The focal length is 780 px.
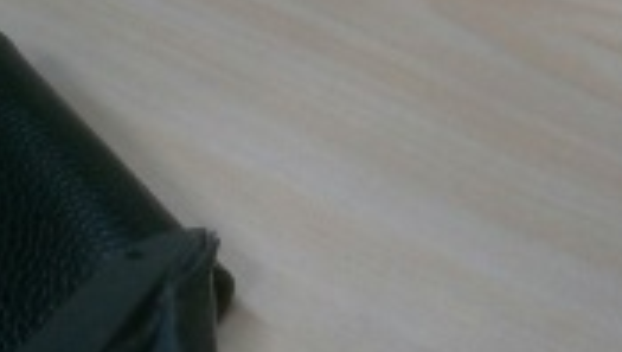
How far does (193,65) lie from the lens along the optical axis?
0.19 meters

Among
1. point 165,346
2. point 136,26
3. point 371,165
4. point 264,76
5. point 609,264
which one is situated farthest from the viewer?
point 136,26

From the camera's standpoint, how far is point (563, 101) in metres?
0.16

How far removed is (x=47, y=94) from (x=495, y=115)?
9.8 cm

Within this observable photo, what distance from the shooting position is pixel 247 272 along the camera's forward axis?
15.6 centimetres

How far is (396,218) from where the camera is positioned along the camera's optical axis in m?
0.15

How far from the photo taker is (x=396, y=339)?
14.0 cm

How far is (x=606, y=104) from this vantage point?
0.514 feet

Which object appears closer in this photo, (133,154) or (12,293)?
(12,293)

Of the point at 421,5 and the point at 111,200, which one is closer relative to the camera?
the point at 111,200

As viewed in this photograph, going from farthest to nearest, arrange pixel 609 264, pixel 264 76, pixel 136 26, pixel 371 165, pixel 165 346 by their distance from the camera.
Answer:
pixel 136 26 > pixel 264 76 > pixel 371 165 > pixel 609 264 > pixel 165 346

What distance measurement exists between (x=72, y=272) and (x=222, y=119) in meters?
0.05

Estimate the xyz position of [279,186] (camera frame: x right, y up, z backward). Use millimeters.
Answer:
(-6, -2, -166)

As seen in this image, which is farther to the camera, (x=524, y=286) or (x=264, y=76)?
(x=264, y=76)

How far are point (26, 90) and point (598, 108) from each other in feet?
0.41

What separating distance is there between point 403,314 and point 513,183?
35 mm

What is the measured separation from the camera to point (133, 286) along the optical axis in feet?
0.27

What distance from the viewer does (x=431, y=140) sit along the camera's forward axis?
163 mm

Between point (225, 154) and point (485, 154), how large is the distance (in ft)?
0.19

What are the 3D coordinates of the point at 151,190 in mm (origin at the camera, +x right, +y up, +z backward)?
(-34, -3, -175)

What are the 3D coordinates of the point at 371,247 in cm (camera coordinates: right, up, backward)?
(1.2, -1.4, -15.2)

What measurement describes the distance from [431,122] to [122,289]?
0.10 m

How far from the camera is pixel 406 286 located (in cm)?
14.5
